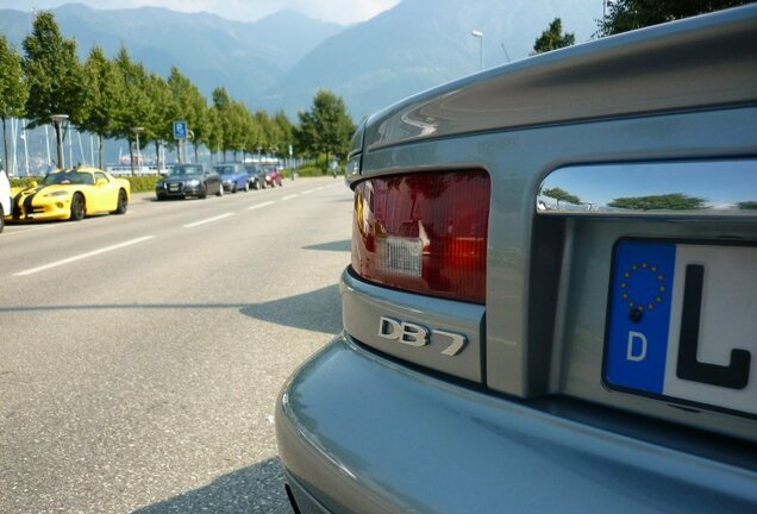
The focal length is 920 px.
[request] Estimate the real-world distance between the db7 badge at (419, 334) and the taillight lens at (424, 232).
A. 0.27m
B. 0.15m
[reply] B
